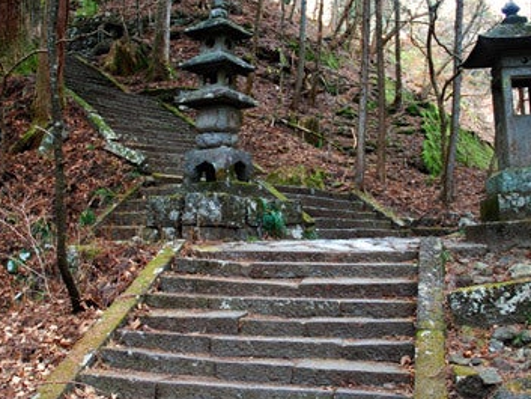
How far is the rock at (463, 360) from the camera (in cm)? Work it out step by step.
Opposite edges: (448, 358), (482, 363)
Actual span ≈ 26.6 cm
Apparent span = √((482 - 448)² + (363 - 358)²) = 34 px
Focal length ≈ 570 px
Depth = focal length · actual span / apparent span = 570 · 26.6 / 34 = 445.9 cm
